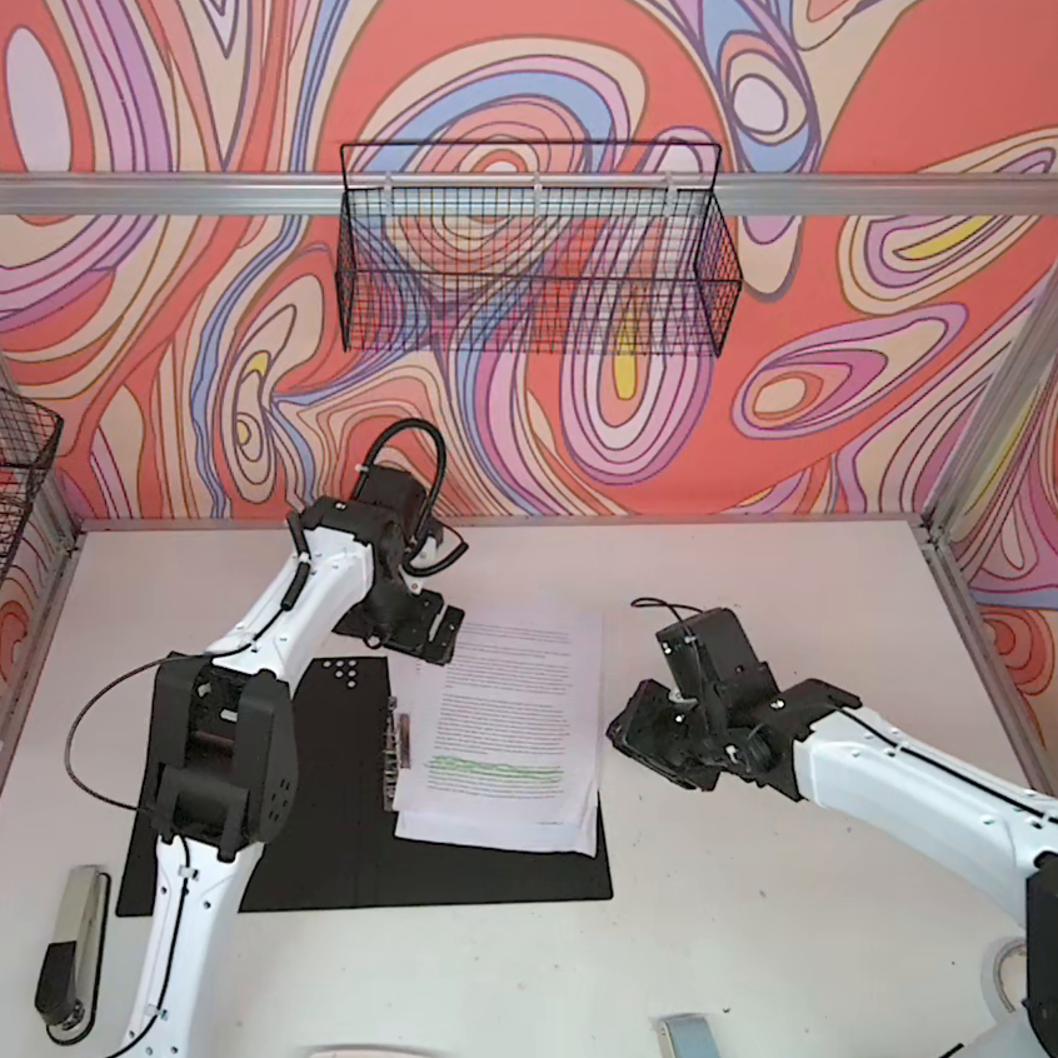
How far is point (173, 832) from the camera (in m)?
0.64
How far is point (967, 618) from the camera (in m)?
1.21
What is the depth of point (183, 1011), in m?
0.64
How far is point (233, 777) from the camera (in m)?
0.62
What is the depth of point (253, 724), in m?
0.61
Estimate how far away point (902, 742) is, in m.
0.59
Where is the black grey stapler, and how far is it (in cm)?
(66, 983), 79.8 cm
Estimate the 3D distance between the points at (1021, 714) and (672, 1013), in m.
0.60
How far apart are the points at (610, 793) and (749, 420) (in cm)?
52.5
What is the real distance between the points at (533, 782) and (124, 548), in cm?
67.7
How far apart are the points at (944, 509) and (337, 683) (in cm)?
85.3
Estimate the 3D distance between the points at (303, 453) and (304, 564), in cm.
50.4
